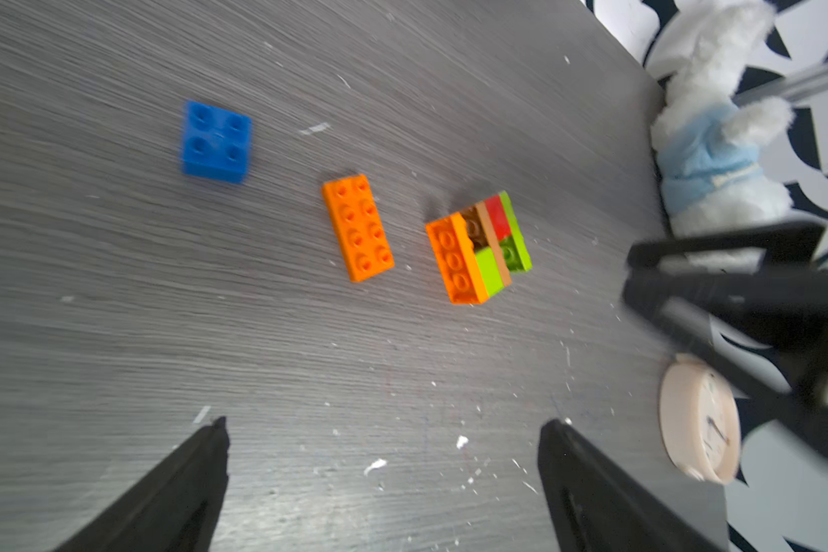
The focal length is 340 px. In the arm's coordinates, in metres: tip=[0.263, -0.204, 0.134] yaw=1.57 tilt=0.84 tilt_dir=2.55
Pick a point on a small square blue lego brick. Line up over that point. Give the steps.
Small square blue lego brick: at (216, 137)
Going straight down, the gripper lands at: (270, 386)
Error right in the image ≈ -0.041 m
Error up in the image ≈ 0.125 m
Image right, in the arm's axes = (cos(yaw), sin(yaw)) = (cos(1.57), sin(1.57)) = (0.001, 1.000)
Image up, in the arm's axes = (-sin(yaw), cos(yaw)) = (-1.000, 0.001)
Move = error right × image right + error up × image up = -0.041 × (0.001, 1.000) + 0.125 × (-1.000, 0.001) = (-0.125, -0.041) m
Goal = tip + move = (0.263, -0.204) + (-0.125, -0.041) = (0.138, -0.245) m
Distance to move = √((-0.125)² + (-0.041)²) = 0.132 m
Lined up before moving (within 0.02 m)? 0.132 ≥ 0.02, so no
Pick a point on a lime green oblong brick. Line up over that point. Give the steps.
Lime green oblong brick: at (518, 263)
Going straight down, the gripper lands at: (270, 386)
Error right in the image ≈ 0.180 m
Error up in the image ≈ 0.078 m
Image right, in the arm's axes = (cos(yaw), sin(yaw)) = (cos(1.57), sin(1.57)) = (0.001, 1.000)
Image up, in the arm's axes = (-sin(yaw), cos(yaw)) = (-1.000, 0.001)
Move = error right × image right + error up × image up = 0.180 × (0.001, 1.000) + 0.078 × (-1.000, 0.001) = (-0.078, 0.180) m
Goal = tip + move = (0.263, -0.204) + (-0.078, 0.180) = (0.185, -0.024) m
Distance to move = √((-0.078)² + 0.180²) = 0.196 m
Lined up before moving (within 0.02 m)? 0.196 ≥ 0.02, so no
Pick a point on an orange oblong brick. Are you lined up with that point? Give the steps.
Orange oblong brick: at (347, 194)
Going straight down, the gripper lands at: (270, 386)
Error right in the image ≈ 0.040 m
Error up in the image ≈ 0.113 m
Image right, in the arm's axes = (cos(yaw), sin(yaw)) = (cos(1.57), sin(1.57)) = (0.001, 1.000)
Image up, in the arm's axes = (-sin(yaw), cos(yaw)) = (-1.000, 0.001)
Move = error right × image right + error up × image up = 0.040 × (0.001, 1.000) + 0.113 × (-1.000, 0.001) = (-0.113, 0.040) m
Goal = tip + move = (0.263, -0.204) + (-0.113, 0.040) = (0.150, -0.164) m
Distance to move = √((-0.113)² + 0.040²) = 0.120 m
Lined up (within 0.02 m)? 0.120 ≥ 0.02, so no
